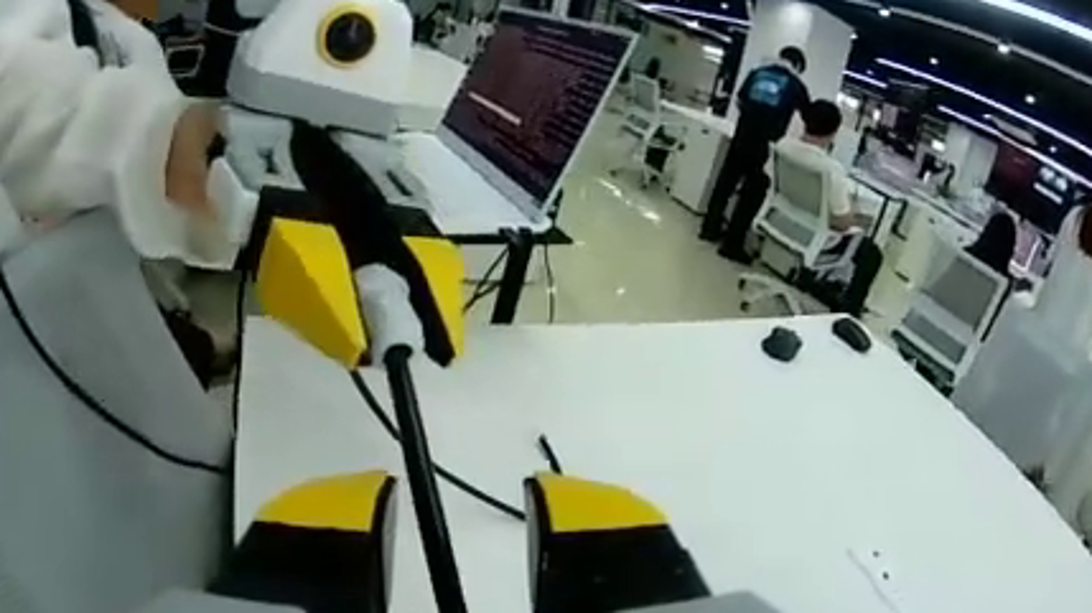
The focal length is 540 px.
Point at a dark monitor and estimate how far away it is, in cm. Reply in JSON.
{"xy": [528, 103], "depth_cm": 67.7}
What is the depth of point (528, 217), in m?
0.621
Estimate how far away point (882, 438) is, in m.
0.584
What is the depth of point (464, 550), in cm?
37.5
